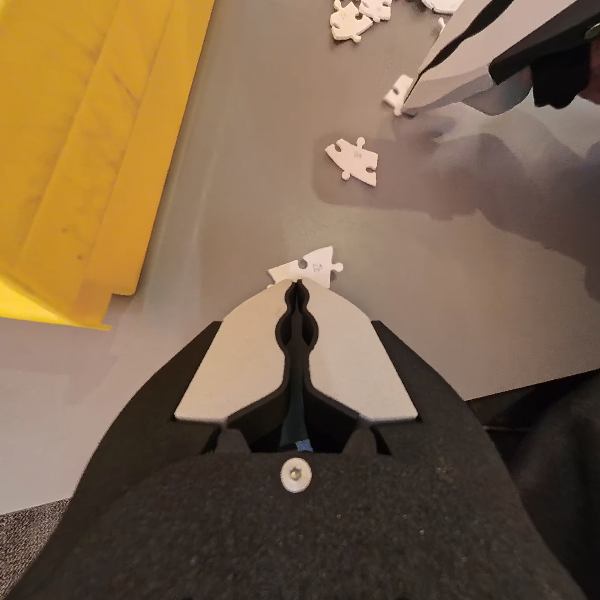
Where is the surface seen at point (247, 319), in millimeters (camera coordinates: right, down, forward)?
(-20, 8, 96)

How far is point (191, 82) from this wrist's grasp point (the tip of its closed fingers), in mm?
140

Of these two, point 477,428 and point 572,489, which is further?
point 572,489

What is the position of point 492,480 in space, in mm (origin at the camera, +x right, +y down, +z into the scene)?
(40, 37, 52)

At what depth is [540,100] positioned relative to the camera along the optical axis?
0.469 ft

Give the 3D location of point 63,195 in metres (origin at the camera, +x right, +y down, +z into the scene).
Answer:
(-0.062, -0.028, 0.066)

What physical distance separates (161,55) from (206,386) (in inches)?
5.39

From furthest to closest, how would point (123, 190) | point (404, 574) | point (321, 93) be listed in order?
point (321, 93) → point (123, 190) → point (404, 574)

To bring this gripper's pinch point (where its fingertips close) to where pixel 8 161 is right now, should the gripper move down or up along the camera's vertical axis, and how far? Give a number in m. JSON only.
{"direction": "up", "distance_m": 0.018}

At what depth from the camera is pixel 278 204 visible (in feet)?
0.513

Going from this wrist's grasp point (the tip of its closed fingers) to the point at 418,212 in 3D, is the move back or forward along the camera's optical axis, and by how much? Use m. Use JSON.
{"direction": "forward", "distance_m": 0.031}

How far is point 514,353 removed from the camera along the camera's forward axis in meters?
0.167

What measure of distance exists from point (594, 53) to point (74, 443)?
314 millimetres

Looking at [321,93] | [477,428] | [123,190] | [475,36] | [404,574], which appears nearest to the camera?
[404,574]

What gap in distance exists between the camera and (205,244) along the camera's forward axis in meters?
0.144

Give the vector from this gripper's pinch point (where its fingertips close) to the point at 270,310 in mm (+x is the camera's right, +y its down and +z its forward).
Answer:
(-11, 14, -42)

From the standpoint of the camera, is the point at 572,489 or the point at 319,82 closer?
the point at 572,489

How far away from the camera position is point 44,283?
6.6 centimetres

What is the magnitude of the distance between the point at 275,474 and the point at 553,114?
0.338 metres

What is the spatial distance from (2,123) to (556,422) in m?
0.269

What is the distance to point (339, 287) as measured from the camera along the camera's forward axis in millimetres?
154

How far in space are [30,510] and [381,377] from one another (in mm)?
1015

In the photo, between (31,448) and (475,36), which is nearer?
(31,448)

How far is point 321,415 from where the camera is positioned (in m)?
0.071

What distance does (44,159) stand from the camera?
58 millimetres

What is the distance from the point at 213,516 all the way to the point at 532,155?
0.983 feet

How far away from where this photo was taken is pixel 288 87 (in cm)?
17.2
